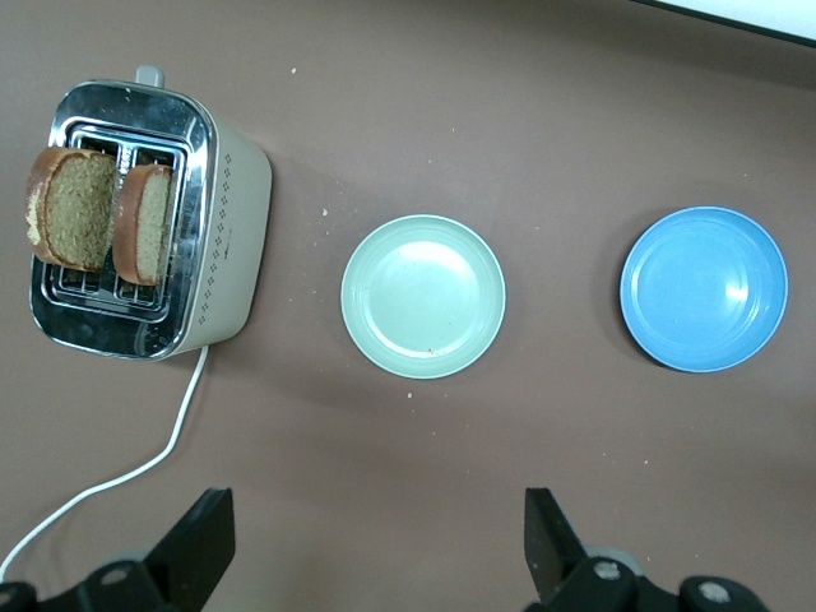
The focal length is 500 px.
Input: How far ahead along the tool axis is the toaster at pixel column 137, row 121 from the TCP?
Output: 0.290 meters more.
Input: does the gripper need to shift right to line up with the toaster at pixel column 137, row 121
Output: No
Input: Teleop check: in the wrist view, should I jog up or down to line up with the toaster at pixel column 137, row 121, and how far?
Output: 0.206 meters up relative to the gripper axis.
